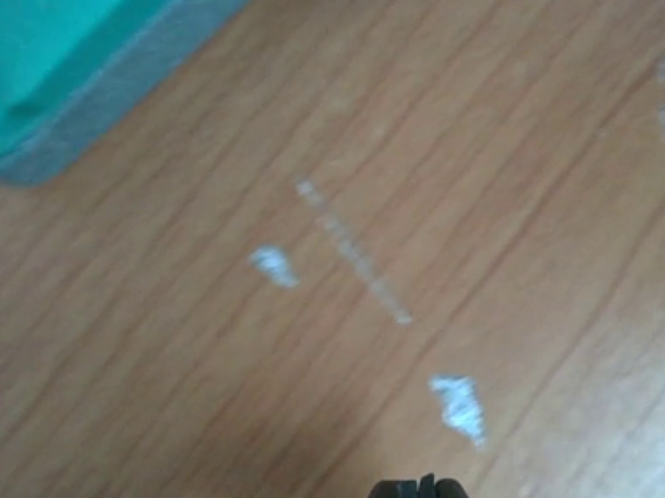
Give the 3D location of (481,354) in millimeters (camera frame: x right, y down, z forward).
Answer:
(25, 18, 112)

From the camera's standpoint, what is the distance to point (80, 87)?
9.7 centimetres

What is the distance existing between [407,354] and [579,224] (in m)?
0.04

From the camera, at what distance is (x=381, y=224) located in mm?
113

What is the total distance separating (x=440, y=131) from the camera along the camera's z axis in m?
0.12

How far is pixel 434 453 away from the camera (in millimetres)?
110

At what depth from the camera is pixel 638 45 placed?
4.65 inches

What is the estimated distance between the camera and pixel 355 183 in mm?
114

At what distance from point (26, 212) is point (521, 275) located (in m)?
0.08

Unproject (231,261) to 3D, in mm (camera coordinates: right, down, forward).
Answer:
(-16, 2, 112)

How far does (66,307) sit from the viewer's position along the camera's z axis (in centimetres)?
11.1

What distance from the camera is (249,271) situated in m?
0.11

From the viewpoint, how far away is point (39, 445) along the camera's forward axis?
0.356ft

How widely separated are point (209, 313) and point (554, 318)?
58mm

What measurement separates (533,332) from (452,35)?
0.05 meters

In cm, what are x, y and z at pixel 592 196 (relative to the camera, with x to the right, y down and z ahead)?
(4.6, -0.9, 11.5)

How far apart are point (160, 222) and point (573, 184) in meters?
0.07
